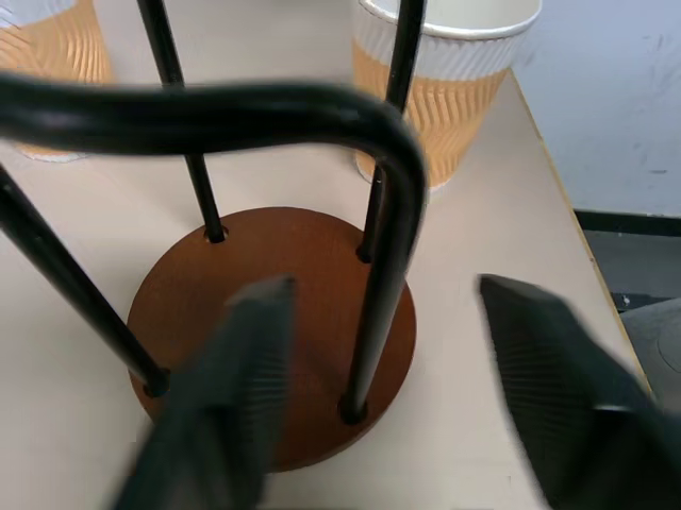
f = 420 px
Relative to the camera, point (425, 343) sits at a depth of 16.2 cm.
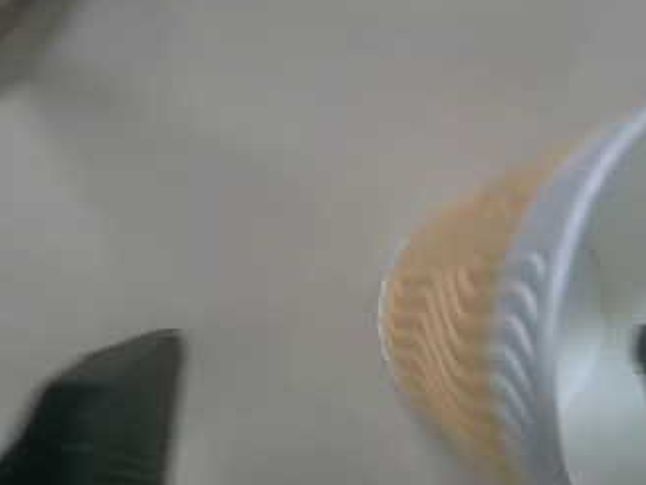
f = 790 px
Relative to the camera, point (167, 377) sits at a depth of 9.3 cm.
